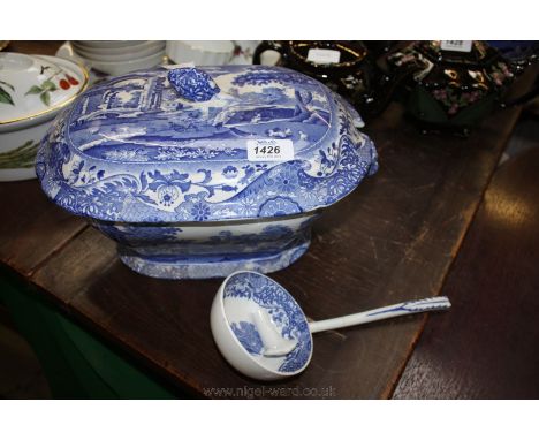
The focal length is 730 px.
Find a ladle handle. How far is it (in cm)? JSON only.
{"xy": [382, 313], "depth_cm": 73.4}
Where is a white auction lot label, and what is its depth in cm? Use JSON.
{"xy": [270, 150], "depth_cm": 65.8}
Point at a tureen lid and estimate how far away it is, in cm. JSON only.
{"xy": [205, 146], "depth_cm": 65.5}
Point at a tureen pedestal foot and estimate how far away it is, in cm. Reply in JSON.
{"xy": [211, 263], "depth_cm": 76.1}
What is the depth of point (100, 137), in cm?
66.0
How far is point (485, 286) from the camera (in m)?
0.83
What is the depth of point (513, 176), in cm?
98.1
